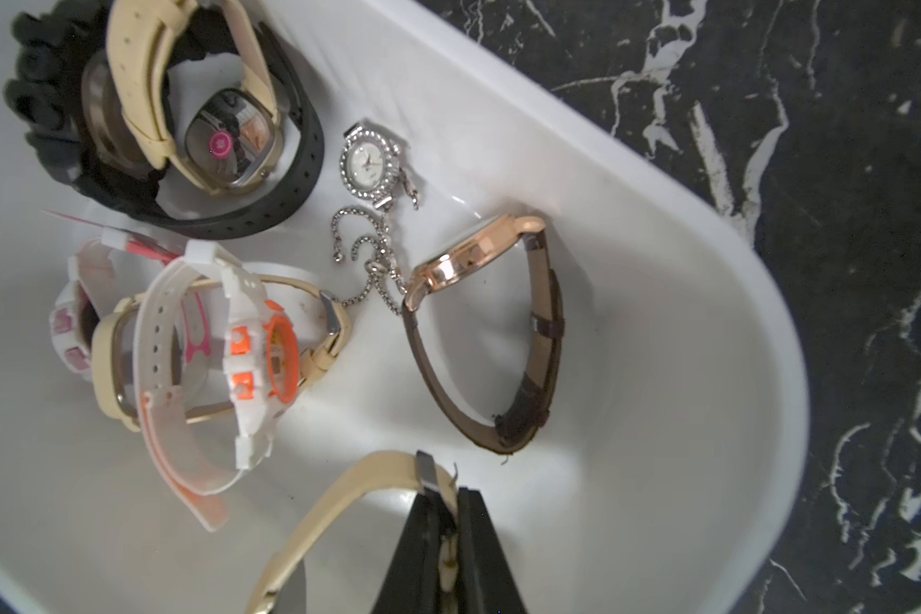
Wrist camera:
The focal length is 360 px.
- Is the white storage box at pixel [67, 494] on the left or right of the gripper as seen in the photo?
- Left
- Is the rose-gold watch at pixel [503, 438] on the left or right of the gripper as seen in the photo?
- Right
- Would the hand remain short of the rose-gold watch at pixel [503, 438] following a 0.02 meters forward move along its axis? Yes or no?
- Yes
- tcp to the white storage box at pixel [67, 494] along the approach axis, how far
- Approximately 0.012 meters
